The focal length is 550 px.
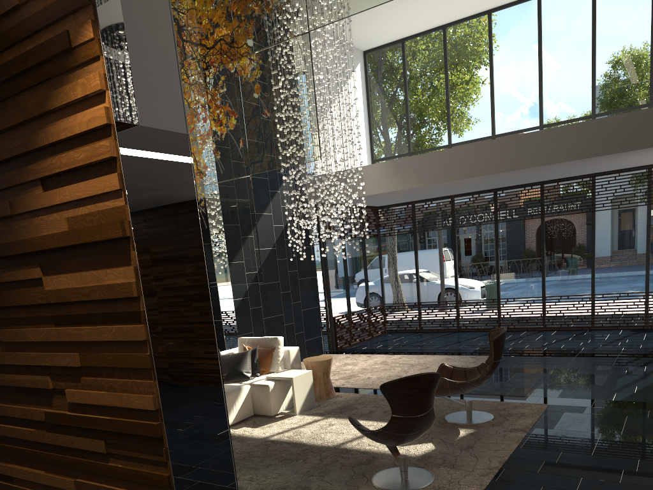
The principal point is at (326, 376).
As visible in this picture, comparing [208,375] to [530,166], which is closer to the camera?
[208,375]

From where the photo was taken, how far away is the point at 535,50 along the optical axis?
9.83 meters

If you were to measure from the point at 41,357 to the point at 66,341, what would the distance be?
7.4 inches

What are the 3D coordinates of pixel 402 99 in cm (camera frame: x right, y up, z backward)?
(155, 571, -1130)

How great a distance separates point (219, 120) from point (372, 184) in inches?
278

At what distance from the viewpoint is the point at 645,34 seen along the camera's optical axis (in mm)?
8952

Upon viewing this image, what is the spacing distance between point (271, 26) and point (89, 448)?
2.15 m

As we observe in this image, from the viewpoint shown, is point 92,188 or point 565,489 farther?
point 565,489

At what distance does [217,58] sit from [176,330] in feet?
5.88

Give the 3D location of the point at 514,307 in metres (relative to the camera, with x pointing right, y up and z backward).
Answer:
(3.78, 1.39, -11.03)

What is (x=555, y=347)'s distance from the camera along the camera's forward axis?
9.05 metres

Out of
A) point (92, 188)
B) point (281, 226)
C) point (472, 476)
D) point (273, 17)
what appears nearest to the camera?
point (92, 188)

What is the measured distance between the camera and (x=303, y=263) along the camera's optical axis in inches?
391

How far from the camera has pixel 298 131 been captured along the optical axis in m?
2.71

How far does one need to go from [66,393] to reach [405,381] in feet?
7.48

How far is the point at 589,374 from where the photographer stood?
279 inches

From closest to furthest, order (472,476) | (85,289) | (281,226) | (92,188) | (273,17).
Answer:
1. (92,188)
2. (85,289)
3. (273,17)
4. (472,476)
5. (281,226)

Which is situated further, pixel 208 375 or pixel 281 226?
pixel 281 226

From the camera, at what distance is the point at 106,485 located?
211 cm

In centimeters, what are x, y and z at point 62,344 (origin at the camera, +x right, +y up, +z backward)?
(-99, 12, -205)

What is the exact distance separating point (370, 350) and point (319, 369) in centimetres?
363

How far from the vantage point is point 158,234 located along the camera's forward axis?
1813 millimetres

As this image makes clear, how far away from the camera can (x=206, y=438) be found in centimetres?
203
